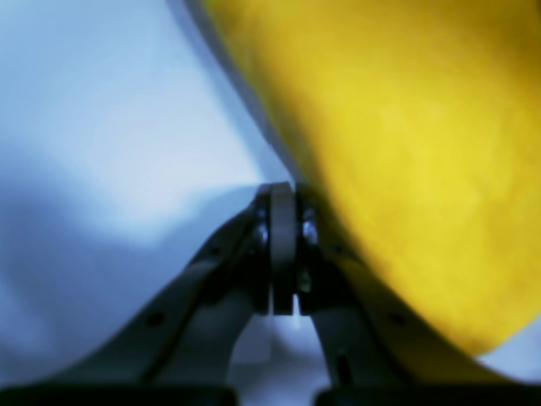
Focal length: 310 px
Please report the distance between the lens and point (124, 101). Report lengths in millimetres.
~115 mm

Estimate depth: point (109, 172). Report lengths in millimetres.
~117 mm

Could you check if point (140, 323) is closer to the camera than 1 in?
No

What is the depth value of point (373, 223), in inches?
~4 in

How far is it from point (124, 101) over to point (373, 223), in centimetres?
~10 cm

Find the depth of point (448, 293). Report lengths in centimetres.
~12 cm

